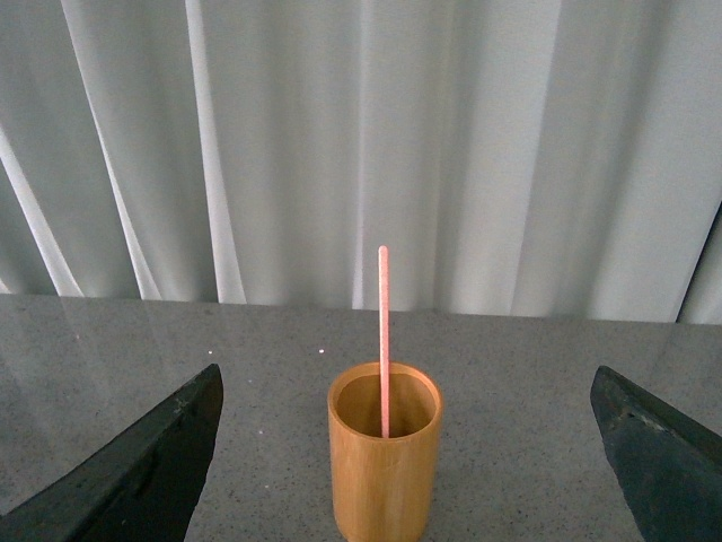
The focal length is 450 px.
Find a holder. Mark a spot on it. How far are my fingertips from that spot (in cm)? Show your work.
Where the fingertips would meet: pixel (397, 377), depth ≈ 10.0 cm
Holder: pixel (384, 463), depth ≈ 29.4 cm
Ahead = object depth − fingertip depth = 29.4 − 10.0 = 19.4 cm
Right of the fingertips ≈ 0.7 cm
Down from the fingertips ≈ 10.0 cm
Distance = √(ahead² + right² + down²) = √(19.4² + 0.7² + 10.0²) = 21.8 cm
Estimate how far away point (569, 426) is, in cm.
46.0
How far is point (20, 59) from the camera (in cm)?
51.9
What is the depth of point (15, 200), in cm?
62.9
